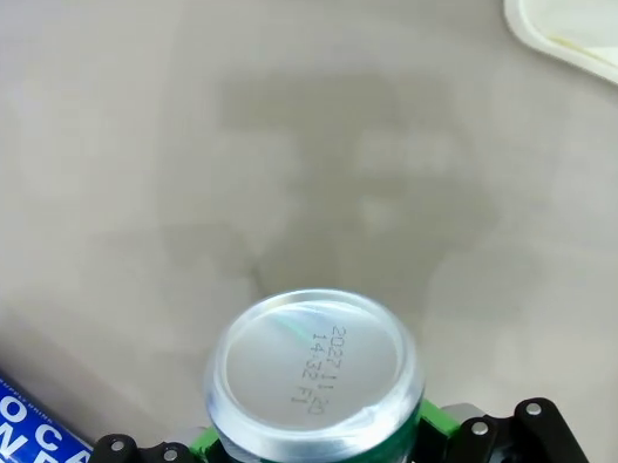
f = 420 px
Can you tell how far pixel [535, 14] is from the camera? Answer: 11.9 cm
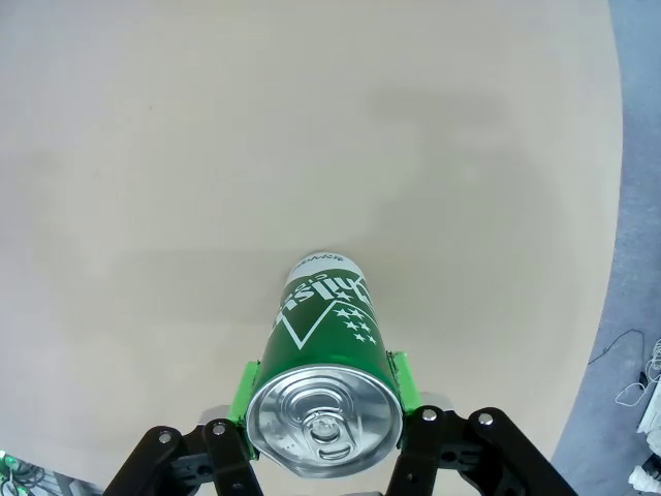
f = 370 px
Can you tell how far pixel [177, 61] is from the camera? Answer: 20.2 cm
